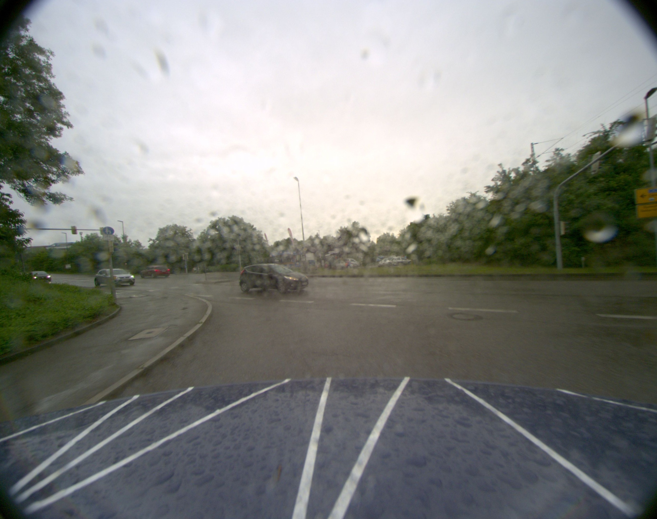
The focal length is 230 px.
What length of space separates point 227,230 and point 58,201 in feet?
137

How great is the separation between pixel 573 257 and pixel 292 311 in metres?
20.2

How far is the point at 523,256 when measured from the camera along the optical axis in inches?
699

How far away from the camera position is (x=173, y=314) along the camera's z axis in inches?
296

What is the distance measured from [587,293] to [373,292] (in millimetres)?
8073

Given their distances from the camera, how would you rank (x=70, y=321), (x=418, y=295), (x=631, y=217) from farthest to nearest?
(x=631, y=217) > (x=418, y=295) > (x=70, y=321)

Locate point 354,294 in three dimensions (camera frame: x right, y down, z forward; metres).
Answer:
(1.18, 1.52, 10.96)

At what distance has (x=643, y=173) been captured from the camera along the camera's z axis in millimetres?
16223

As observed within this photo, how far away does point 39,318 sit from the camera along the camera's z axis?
5450mm

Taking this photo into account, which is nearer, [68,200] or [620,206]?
[68,200]

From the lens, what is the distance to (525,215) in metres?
19.0

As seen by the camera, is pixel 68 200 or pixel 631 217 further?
pixel 631 217

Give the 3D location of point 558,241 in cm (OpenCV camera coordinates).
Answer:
(1493, -137, 1510)

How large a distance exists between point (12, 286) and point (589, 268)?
2976 cm

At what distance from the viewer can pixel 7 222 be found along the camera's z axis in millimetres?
13057

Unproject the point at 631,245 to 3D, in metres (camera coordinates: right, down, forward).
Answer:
(20.17, -1.07, 15.41)

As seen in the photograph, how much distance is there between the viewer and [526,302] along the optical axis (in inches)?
303

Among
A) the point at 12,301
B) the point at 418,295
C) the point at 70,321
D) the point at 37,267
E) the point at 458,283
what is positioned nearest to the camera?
the point at 70,321

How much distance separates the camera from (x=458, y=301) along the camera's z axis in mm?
8216

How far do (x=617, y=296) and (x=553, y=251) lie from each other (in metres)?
11.3

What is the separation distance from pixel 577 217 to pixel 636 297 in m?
12.1

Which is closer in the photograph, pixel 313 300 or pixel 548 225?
pixel 313 300

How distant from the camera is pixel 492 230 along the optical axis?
20.6 meters
